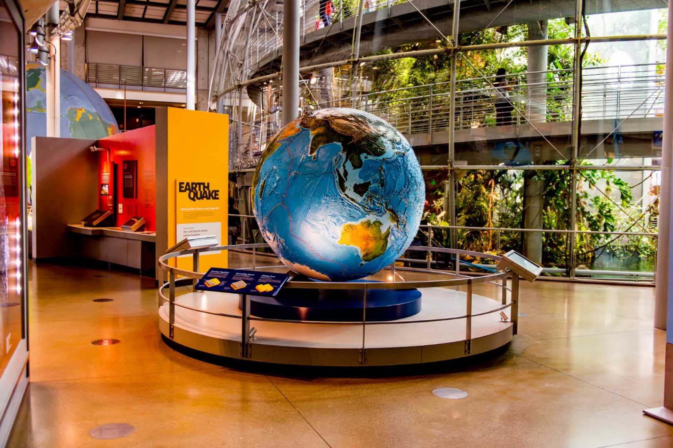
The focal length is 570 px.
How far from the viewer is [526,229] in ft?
39.2

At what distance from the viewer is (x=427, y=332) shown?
6027 millimetres

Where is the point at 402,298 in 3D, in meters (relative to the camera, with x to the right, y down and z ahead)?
(0.78, 0.87, 6.73)

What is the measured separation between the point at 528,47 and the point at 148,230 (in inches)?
354

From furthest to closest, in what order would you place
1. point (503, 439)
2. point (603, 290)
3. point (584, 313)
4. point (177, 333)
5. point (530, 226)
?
point (530, 226)
point (603, 290)
point (584, 313)
point (177, 333)
point (503, 439)

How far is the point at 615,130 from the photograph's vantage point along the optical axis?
11977mm

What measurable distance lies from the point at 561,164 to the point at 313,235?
8.35m

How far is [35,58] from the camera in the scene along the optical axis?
16500 mm

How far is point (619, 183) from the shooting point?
12.1 meters

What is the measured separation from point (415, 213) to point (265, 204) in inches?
65.5

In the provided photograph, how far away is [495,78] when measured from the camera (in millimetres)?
12711

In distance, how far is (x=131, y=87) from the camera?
30.3m

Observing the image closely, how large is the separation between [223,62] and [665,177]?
15284mm

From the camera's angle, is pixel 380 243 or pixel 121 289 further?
pixel 121 289

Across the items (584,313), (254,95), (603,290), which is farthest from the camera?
(254,95)

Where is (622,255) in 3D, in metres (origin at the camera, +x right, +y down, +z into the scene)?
(5.96, 0.65, 11.96)

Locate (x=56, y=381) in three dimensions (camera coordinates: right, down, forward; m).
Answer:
(-2.46, 1.39, 5.05)

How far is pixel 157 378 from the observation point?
16.9ft

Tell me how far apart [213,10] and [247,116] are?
48.4 ft

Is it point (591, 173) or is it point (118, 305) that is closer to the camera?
point (118, 305)

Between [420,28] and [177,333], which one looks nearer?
[177,333]

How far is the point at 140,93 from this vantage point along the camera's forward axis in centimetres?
3005

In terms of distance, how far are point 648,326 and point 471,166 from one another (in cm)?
602
